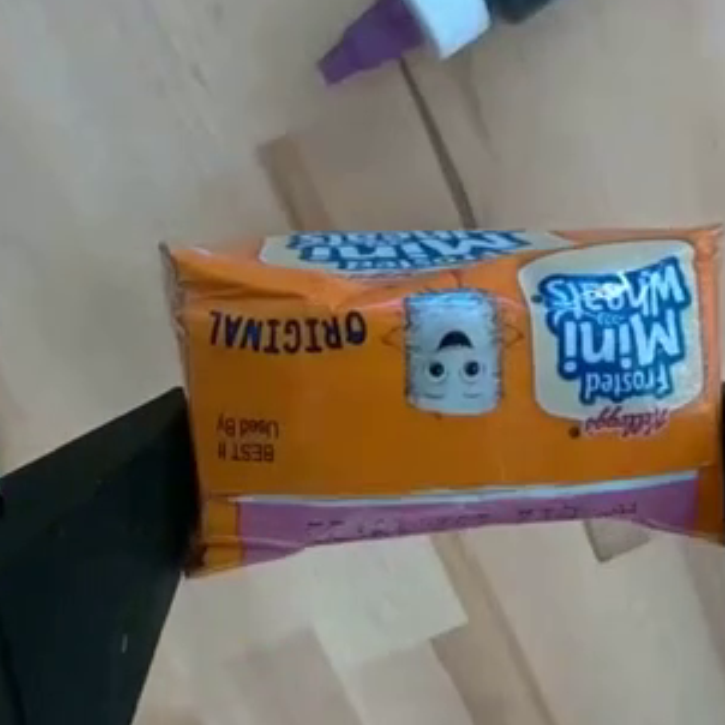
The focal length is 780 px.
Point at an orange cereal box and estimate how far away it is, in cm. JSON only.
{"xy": [457, 380], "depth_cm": 8.8}
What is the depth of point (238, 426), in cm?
8.8
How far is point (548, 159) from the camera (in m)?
0.212
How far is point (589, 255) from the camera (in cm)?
9.0
